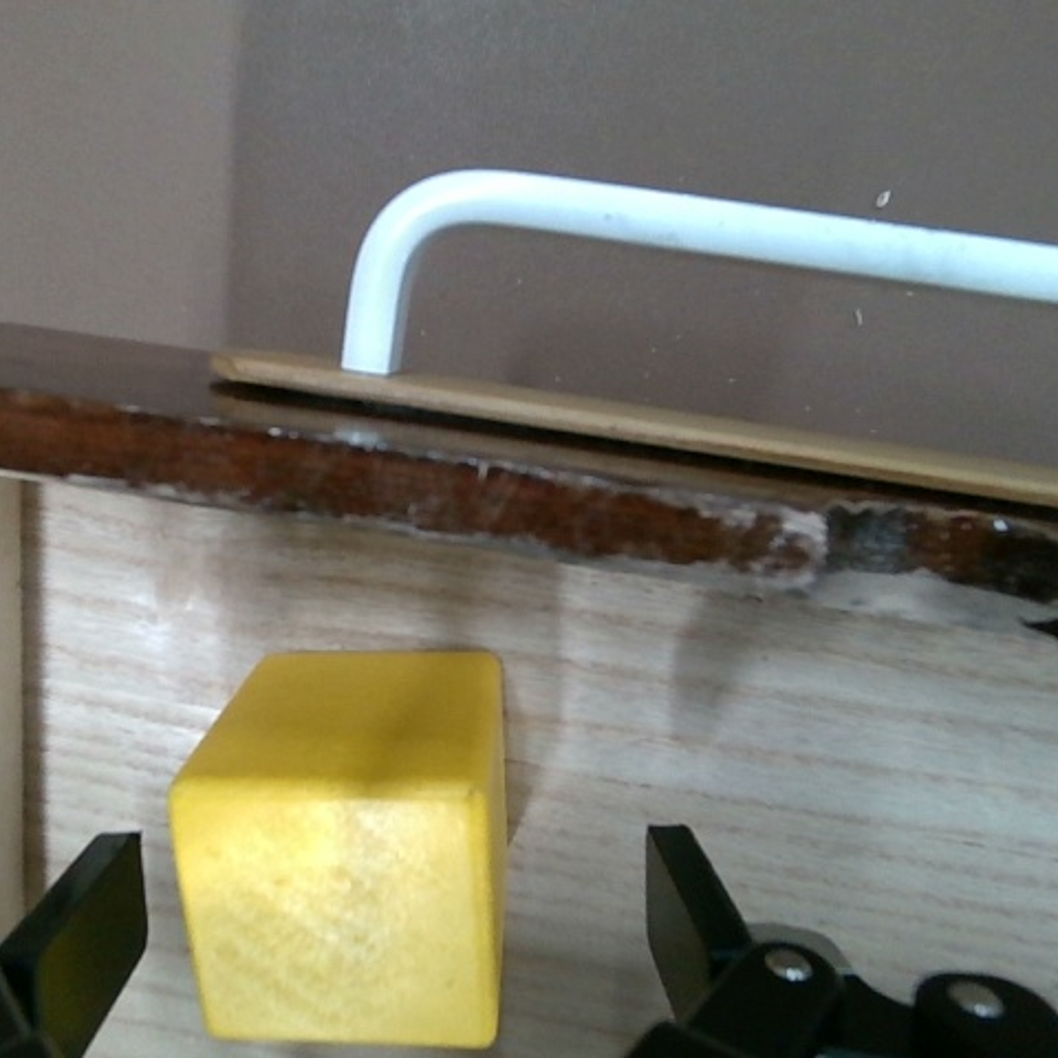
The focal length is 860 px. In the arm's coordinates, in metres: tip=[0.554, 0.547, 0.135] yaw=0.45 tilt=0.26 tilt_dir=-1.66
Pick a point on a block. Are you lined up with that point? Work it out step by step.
Block: at (344, 876)
Where the gripper would land: (396, 842)
Offset right in the picture: about -0.002 m
Offset up in the picture: about 0.016 m (measured parallel to the ground, though from here the point appears below the landing spot)
Picture right, in the arm's axes = (cos(yaw), sin(yaw)) = (cos(0.45), sin(0.45)) = (0.900, 0.435)
Picture up, in the arm's axes = (-sin(yaw), cos(yaw)) = (-0.435, 0.900)
Move = offset right * picture right + offset up * picture up = -0.002 * (0.900, 0.435) + 0.016 * (-0.435, 0.900) = (-0.009, 0.014) m
Goal = tip + move = (0.554, 0.547) + (-0.009, 0.014) = (0.545, 0.561) m
Length of the move = sqrt((-0.009)^2 + 0.014^2) = 0.017 m
Lined up (within 0.02 m)? 0.017 < 0.02, so yes
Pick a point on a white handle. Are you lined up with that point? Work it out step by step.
White handle: at (713, 232)
Where the gripper would land: (396, 842)
Offset right in the picture: about 0.048 m
Offset up in the picture: about 0.111 m
Picture right, in the arm's axes = (cos(yaw), sin(yaw)) = (cos(0.45), sin(0.45)) = (0.900, 0.435)
Picture up, in the arm's axes = (-sin(yaw), cos(yaw)) = (-0.435, 0.900)
Move = offset right * picture right + offset up * picture up = 0.048 * (0.900, 0.435) + 0.111 * (-0.435, 0.900) = (-0.005, 0.121) m
Goal = tip + move = (0.554, 0.547) + (-0.005, 0.121) = (0.549, 0.668) m
Length of the move = sqrt((-0.005)^2 + 0.121^2) = 0.121 m
Lined up (within 0.02 m)? 0.121 >= 0.02, so no
